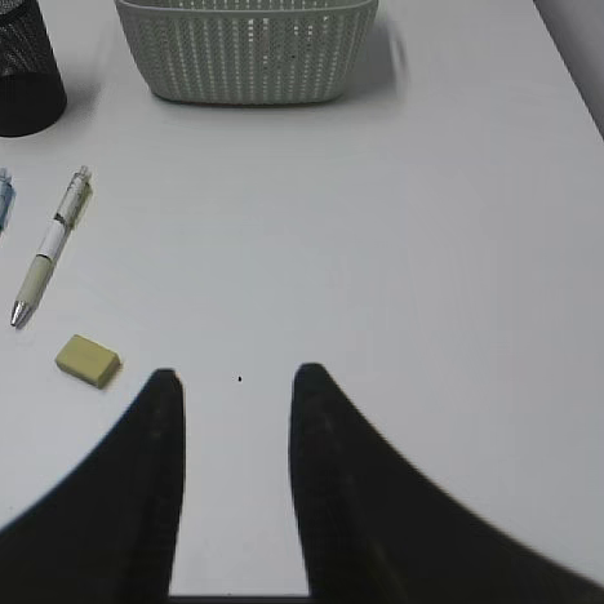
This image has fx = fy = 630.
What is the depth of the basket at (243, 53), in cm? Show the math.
True size: about 17.8 cm
Edges: (132, 53), (358, 53)
Size in pixels = 358 - 132 = 226 px
Distance = focal length * true size / size in pixels = 630 * 17.8 / 226 = 49.6 cm
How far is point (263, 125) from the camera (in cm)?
51.7
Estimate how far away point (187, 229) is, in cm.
45.0
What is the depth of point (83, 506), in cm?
7.4
